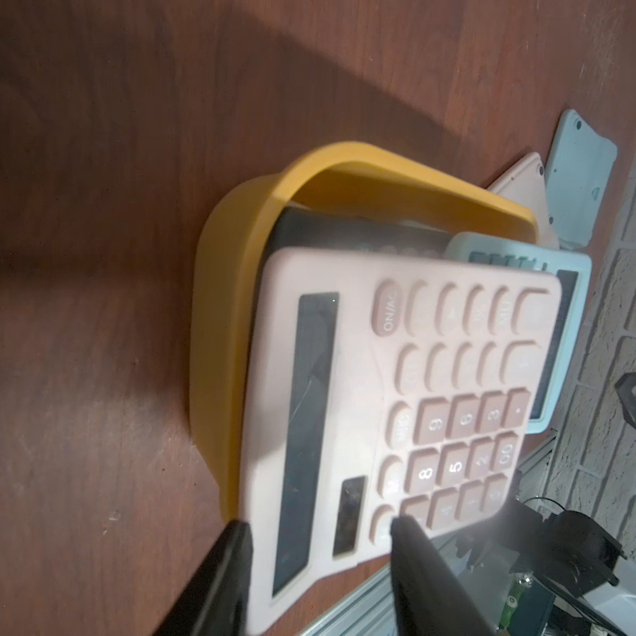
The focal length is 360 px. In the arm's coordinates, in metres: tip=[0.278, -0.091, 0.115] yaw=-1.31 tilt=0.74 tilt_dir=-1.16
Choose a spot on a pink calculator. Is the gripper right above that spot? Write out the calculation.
Pink calculator: pixel (373, 397)
Where the gripper would land: (279, 484)
Offset right in the picture ≈ 0.036 m
Offset up in the picture ≈ 0.017 m
Picture right, in the arm's axes = (cos(yaw), sin(yaw)) = (cos(-1.31), sin(-1.31)) = (0.258, -0.966)
Picture up, in the arm's axes = (-sin(yaw), cos(yaw)) = (0.966, 0.258)
Move = offset right * picture right + offset up * picture up = 0.036 * (0.258, -0.966) + 0.017 * (0.966, 0.258) = (0.026, -0.030) m
New position = tip + move = (0.278, -0.091) + (0.026, -0.030) = (0.304, -0.121) m
Distance to move = sqrt(0.026^2 + (-0.030)^2) = 0.040 m
Lined up (within 0.02 m)? 0.040 >= 0.02, so no
